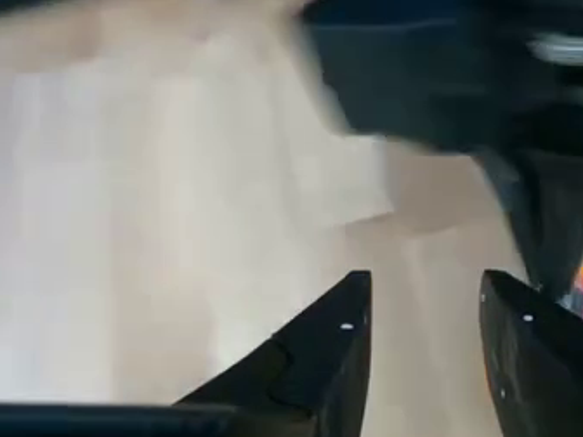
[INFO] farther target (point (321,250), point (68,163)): Point (68,163).
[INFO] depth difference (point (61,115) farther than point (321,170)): 5.1 cm.
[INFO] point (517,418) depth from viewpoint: 8.9 cm.
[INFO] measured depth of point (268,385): 6.3 cm.
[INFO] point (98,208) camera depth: 30.4 cm.
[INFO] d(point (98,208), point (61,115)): 6.6 cm.
